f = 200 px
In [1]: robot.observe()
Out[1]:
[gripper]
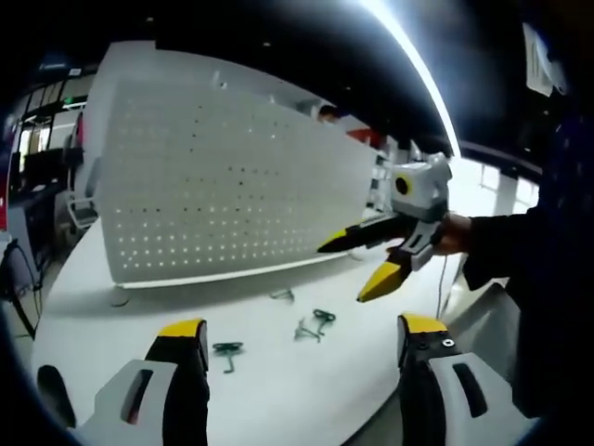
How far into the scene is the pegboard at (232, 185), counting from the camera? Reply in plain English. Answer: The z-distance from the camera to the pegboard at (232, 185) is 34.8 cm.
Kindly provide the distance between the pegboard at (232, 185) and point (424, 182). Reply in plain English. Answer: From the pegboard at (232, 185) to point (424, 182) it is 31.3 cm.
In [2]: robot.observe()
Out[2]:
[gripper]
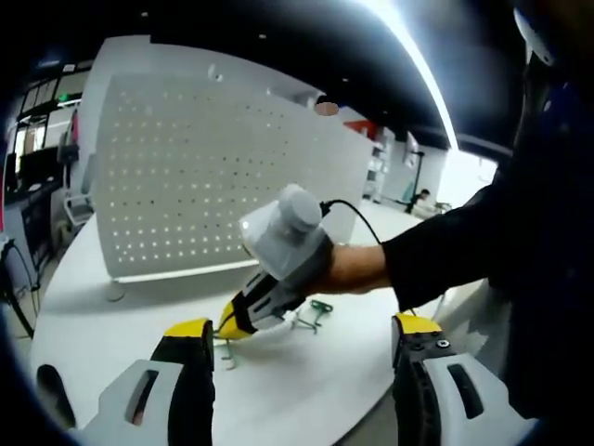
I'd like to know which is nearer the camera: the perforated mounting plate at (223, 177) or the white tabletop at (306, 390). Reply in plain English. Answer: For the perforated mounting plate at (223, 177) versus the white tabletop at (306, 390), closer to the camera is the white tabletop.
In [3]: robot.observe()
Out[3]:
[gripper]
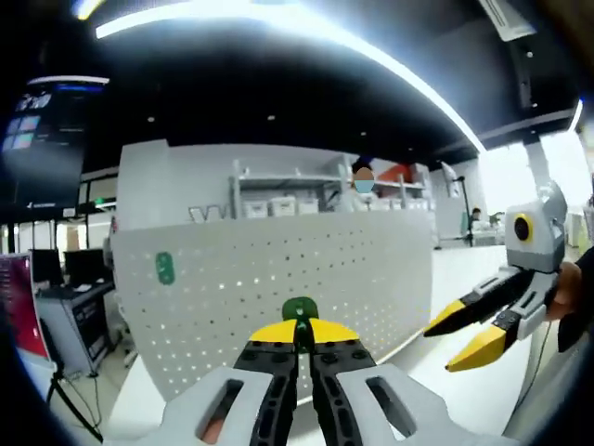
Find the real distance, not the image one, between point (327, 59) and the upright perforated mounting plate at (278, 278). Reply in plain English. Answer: The distance from point (327, 59) to the upright perforated mounting plate at (278, 278) is 224.7 cm.
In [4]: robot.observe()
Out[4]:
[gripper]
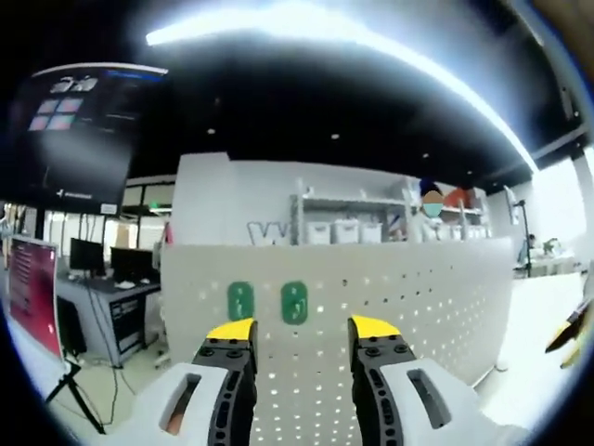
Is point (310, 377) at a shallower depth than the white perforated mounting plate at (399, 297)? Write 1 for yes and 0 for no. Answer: 1
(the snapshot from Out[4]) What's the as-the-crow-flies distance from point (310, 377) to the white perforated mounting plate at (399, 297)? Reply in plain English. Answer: The vector from point (310, 377) to the white perforated mounting plate at (399, 297) has a length of 13.6 cm.
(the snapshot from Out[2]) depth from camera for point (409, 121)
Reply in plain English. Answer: The distance from the camera to point (409, 121) is 364.7 cm.
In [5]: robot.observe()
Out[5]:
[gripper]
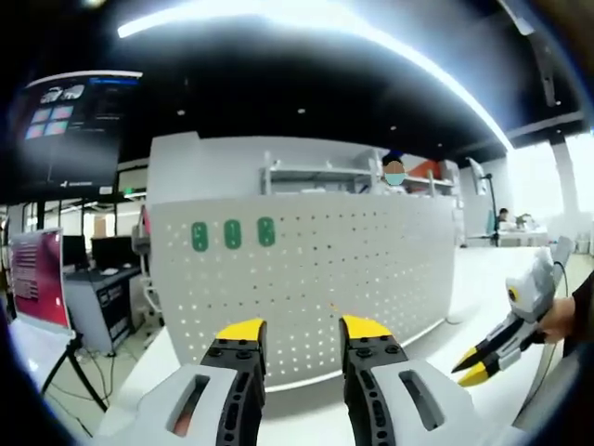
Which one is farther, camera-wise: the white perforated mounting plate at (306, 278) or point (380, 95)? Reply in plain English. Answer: Of the white perforated mounting plate at (306, 278) and point (380, 95), the one farther from the camera is point (380, 95).
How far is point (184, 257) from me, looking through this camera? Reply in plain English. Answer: The camera sees point (184, 257) at a depth of 26.2 cm.
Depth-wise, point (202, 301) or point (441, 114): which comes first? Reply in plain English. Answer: Comparing point (202, 301) with point (441, 114), the nearer to the camera is point (202, 301).
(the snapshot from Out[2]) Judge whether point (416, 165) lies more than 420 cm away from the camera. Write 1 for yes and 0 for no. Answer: 0
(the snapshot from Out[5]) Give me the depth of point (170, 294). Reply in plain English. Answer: The range from the camera to point (170, 294) is 25.2 cm.
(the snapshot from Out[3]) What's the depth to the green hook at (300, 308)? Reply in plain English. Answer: Looking through the camera, the green hook at (300, 308) is about 12.5 cm away.
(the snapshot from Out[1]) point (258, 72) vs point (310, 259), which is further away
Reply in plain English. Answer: Ranking point (258, 72) and point (310, 259) by depth, the farther comes out as point (258, 72).
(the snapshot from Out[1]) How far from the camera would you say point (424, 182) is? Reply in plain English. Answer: The scene depth at point (424, 182) is 19.0 cm.
